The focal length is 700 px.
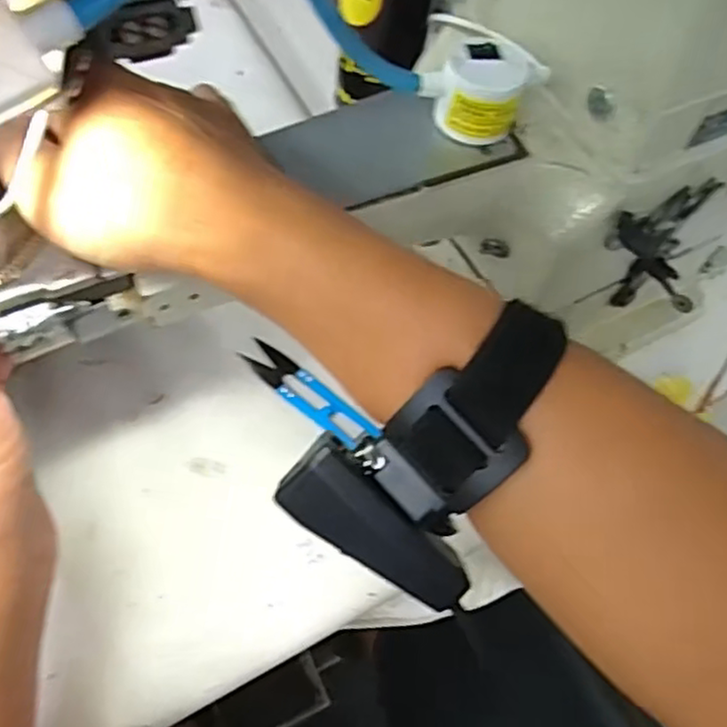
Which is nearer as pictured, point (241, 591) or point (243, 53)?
point (241, 591)

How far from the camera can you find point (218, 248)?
0.21 m

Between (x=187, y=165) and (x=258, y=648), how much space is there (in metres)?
0.23

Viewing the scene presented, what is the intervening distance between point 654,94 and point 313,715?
892mm

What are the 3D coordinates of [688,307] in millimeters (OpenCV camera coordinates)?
(218, -38, 467)

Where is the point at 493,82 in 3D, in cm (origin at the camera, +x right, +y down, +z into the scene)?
(5.5, -11.9, 29.5)

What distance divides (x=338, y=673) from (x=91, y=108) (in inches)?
35.03

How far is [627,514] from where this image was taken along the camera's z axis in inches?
7.56

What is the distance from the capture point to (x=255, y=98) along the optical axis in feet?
1.71

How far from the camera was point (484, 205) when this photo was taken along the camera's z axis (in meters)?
0.32

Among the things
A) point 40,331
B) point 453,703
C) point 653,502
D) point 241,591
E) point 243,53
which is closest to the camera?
point 653,502

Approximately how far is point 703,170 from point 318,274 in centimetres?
22.9

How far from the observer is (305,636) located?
13.10 inches

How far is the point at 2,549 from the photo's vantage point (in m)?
0.24

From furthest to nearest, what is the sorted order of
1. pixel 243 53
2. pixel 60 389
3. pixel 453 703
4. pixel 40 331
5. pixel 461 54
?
pixel 243 53
pixel 453 703
pixel 60 389
pixel 461 54
pixel 40 331

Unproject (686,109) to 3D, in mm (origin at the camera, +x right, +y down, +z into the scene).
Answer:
(137, -107, 295)

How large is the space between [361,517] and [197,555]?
0.446 ft

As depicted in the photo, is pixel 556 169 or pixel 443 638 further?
pixel 443 638

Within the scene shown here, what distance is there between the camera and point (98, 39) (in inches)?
8.81

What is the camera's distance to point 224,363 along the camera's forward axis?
1.307 feet

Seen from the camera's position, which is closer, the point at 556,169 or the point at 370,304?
the point at 370,304

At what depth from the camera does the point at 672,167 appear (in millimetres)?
322

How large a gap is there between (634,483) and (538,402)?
0.112ft
